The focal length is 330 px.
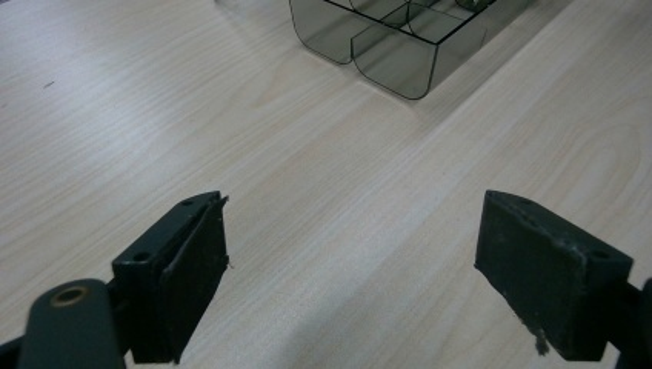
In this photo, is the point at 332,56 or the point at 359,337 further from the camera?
the point at 332,56

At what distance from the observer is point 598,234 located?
0.153 m

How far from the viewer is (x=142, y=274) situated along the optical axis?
0.062 metres

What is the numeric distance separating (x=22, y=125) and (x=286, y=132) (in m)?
0.189

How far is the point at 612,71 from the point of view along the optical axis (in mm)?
214

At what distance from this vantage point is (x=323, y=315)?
5.63 inches

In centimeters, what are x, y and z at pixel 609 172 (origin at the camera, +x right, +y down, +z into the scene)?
(14.7, -0.6, 17.2)

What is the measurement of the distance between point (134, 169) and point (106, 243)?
0.158ft

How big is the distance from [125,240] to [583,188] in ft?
0.774

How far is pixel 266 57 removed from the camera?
254 millimetres

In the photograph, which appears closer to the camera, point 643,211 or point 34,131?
point 643,211

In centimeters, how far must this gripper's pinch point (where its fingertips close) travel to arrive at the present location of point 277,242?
6.5

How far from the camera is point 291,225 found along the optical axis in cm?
17.0

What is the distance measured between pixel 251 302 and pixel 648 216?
0.190m

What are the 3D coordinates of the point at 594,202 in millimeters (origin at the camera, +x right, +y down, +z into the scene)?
(132, 9, 163)

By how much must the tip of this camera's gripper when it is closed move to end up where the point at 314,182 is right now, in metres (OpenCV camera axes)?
(-0.016, -0.009, 0.071)

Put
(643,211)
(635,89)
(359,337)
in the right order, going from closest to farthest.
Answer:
(359,337) → (643,211) → (635,89)

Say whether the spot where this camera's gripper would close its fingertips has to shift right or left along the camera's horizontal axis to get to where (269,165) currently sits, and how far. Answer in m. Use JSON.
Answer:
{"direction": "left", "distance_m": 0.042}

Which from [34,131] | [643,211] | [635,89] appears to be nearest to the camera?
[643,211]

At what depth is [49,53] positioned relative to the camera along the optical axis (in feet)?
0.928

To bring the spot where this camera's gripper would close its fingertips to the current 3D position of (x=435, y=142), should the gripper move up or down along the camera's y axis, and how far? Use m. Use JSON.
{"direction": "up", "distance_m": 0.032}

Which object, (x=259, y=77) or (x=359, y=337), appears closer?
(x=359, y=337)

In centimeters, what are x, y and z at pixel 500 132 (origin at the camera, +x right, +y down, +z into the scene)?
(10.1, -3.0, 19.4)

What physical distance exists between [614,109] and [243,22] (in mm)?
275

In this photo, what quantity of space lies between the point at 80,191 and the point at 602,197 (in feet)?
0.924

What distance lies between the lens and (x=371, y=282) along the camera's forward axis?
150mm

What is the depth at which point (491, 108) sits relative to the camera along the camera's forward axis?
0.205 meters
